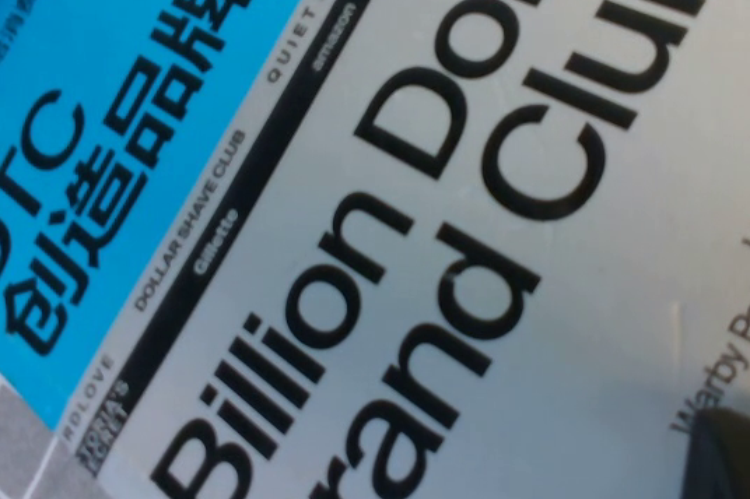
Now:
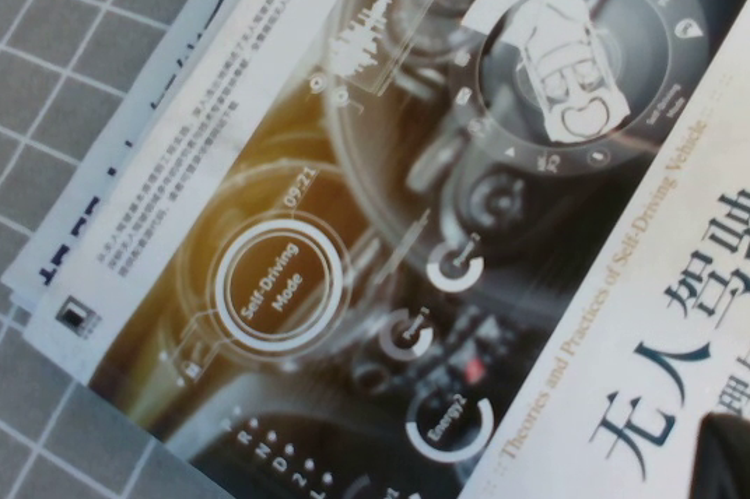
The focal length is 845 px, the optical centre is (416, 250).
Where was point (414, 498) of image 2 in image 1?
out of view
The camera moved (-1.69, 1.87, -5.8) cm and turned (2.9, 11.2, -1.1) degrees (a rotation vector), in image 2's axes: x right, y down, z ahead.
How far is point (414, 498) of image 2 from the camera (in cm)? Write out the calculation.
Same point in image 1: out of view, so can't triangulate
Depth by eye ≈ 20.4 cm
